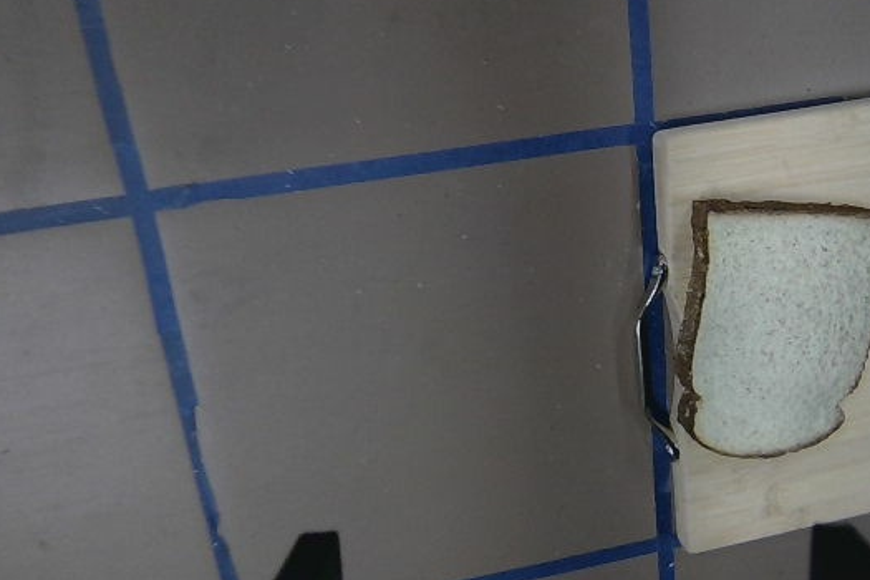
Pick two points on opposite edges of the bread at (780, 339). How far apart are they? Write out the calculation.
True span ≈ 13.6 cm
Endpoints: (767, 456), (797, 204)
Span in the image = √((797 - 767)² + (456 - 204)²) = 254 px
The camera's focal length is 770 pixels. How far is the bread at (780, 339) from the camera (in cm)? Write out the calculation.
Distance from the camera = focal length × true span / span in the image = 770 × 13.6 / 254 = 41.2 cm
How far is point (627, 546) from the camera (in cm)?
44.4
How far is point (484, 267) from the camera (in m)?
0.38
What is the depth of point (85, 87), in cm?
32.8
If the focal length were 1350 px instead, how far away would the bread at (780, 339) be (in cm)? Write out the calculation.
Distance from the camera = focal length × true span / span in the image = 1350 × 13.6 / 254 = 72.3 cm
